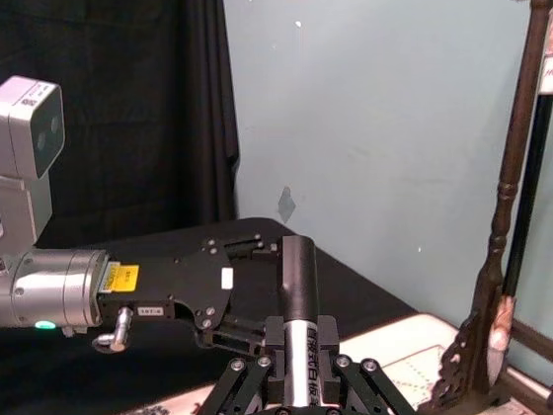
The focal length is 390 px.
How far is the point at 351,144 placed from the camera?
22.66 inches

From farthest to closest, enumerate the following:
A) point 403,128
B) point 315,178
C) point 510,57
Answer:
point 315,178, point 403,128, point 510,57

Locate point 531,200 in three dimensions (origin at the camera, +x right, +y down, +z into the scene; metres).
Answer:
(0.162, -0.005, 0.242)

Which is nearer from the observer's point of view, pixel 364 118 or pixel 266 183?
pixel 364 118

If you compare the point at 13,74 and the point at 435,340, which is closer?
the point at 435,340

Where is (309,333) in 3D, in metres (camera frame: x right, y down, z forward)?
(0.013, 0.051, 0.157)

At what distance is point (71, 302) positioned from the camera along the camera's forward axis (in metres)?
0.268

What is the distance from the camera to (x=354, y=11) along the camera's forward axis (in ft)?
1.733

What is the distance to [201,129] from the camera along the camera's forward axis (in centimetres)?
88.3

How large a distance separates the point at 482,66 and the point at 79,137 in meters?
0.738

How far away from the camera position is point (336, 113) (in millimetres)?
595

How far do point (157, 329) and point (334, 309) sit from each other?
0.708ft

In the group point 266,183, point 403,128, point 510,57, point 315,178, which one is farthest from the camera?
point 266,183

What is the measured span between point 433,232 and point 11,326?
1.388 ft

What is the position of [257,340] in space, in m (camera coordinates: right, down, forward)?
(-0.013, 0.090, 0.265)

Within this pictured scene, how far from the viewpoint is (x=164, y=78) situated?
34.10 inches

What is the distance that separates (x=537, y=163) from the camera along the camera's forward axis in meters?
0.234

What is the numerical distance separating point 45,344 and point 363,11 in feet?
1.830

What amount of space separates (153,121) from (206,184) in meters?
0.185

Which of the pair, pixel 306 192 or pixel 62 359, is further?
pixel 306 192

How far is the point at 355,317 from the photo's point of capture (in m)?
0.476

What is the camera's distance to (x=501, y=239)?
27.6cm

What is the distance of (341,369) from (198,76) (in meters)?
0.817
